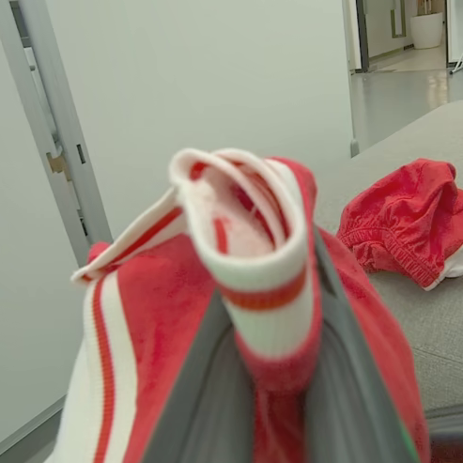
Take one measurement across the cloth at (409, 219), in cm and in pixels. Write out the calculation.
Real size ≈ 12.9 cm
Edge pixels: (378, 180), (456, 276)
Apparent size = √((456 − 378)² + (276 − 180)²) = 124 px
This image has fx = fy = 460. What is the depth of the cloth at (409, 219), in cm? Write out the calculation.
Depth = focal length × real size ÷ apparent size = 460 × 12.9 ÷ 124 = 47.9 cm
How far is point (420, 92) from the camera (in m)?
3.346
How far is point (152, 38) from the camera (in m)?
0.889
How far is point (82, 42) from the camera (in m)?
0.784
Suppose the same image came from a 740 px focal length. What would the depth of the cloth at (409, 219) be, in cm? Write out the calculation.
Depth = focal length × real size ÷ apparent size = 740 × 12.9 ÷ 124 = 77.0 cm
